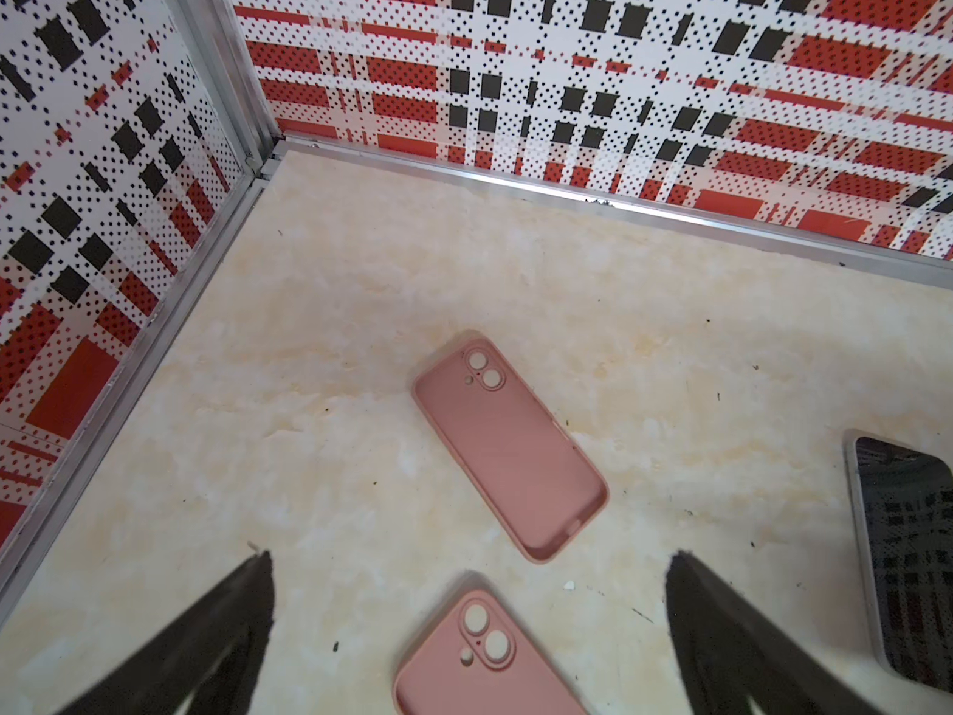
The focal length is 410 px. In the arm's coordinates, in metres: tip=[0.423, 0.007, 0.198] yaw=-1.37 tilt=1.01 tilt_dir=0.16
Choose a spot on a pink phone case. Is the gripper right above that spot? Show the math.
Pink phone case: at (532, 473)
Spot straight below the gripper: (446, 603)
Gap right in the picture ≈ 0.059 m
Gap up in the picture ≈ 0.074 m
Picture right, in the arm's axes = (cos(yaw), sin(yaw)) = (cos(-1.37), sin(-1.37)) = (0.199, -0.980)
Picture up, in the arm's axes = (-sin(yaw), cos(yaw)) = (0.980, 0.199)
Move = gap right × picture right + gap up × picture up = 0.059 × (0.199, -0.980) + 0.074 × (0.980, 0.199) = (0.084, -0.043) m
Goal = tip + move = (0.423, 0.007) + (0.084, -0.043) = (0.507, -0.036) m
Length of the move = √(0.084² + (-0.043)²) = 0.094 m
Lined up (within 0.02 m)? 0.094 ≥ 0.02, so no
